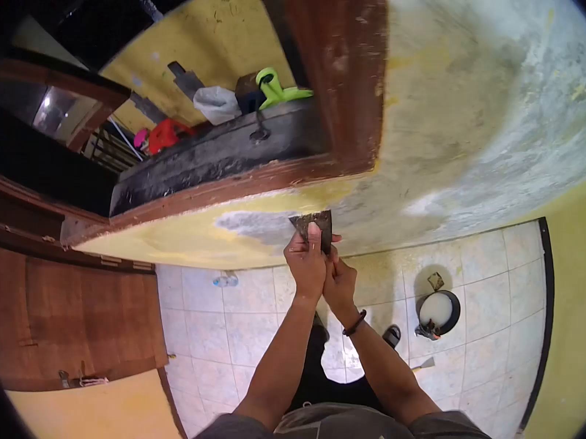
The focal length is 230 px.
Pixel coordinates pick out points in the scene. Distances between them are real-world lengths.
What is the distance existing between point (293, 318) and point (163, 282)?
1.705m

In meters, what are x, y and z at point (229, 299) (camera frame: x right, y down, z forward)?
(-0.429, 0.537, 1.412)

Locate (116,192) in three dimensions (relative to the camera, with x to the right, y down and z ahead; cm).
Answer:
(-31.5, -4.7, 30.7)

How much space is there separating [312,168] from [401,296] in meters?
1.176

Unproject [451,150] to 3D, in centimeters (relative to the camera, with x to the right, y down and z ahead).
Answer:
(16.0, -7.1, 18.0)

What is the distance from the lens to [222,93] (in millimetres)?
1386

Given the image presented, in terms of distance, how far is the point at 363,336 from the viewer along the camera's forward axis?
1.173 feet

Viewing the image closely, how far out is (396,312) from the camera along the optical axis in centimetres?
110.8

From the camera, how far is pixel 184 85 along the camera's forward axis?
132.1 cm

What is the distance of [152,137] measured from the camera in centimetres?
145.6

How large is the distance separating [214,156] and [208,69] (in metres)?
1.494

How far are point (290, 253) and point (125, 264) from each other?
5.209 feet

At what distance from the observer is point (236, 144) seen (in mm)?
244

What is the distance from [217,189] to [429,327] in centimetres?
111.2

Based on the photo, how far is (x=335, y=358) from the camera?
115.0 cm

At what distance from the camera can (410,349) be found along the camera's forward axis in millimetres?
1015

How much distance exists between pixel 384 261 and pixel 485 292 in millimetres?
704

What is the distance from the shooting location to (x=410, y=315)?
1.074m
